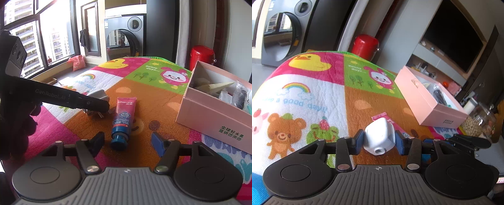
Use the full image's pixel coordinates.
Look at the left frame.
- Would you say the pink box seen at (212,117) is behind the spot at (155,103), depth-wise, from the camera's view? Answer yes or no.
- No.
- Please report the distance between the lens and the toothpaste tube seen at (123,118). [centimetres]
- Around 17.3 centimetres.
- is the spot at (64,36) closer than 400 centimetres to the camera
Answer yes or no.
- Yes.
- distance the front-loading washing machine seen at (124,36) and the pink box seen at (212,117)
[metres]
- Around 1.243 metres.
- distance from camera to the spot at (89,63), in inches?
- Around 75.8 inches.
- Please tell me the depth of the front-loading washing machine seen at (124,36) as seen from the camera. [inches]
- Around 43.2 inches.
